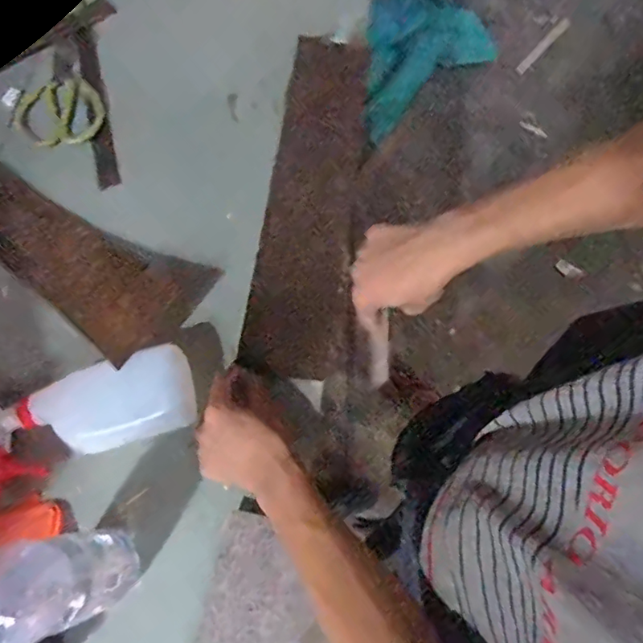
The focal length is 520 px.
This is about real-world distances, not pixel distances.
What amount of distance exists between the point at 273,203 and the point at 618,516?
46.9 centimetres

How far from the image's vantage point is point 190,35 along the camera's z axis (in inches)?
27.87

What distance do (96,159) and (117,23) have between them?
0.195 metres

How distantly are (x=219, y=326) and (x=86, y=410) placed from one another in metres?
0.162

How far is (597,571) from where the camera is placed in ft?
0.772

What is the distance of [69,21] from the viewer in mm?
663

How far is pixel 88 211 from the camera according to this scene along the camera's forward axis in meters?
0.616

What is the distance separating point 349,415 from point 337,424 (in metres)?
0.016

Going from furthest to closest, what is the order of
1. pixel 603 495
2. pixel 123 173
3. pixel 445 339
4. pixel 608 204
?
1. pixel 123 173
2. pixel 445 339
3. pixel 608 204
4. pixel 603 495

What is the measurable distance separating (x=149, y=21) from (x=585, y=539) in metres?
0.752

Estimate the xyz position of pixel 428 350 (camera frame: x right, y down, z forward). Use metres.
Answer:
(0.109, 0.029, 0.529)

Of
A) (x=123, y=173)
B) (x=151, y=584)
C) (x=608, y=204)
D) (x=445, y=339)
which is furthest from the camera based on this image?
(x=151, y=584)

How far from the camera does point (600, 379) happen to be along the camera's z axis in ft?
0.974

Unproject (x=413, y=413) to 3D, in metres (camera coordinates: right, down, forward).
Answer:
(0.096, 0.096, 0.541)

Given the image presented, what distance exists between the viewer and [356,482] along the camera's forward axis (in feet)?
1.732

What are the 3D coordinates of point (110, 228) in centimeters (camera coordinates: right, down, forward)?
(-24.9, -11.0, 61.2)

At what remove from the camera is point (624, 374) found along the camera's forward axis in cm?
27.7

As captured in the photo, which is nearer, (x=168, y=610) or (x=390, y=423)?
(x=390, y=423)

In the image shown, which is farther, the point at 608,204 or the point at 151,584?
the point at 151,584

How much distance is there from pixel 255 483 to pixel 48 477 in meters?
0.230

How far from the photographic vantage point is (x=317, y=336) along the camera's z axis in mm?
571

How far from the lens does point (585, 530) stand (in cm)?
25.5
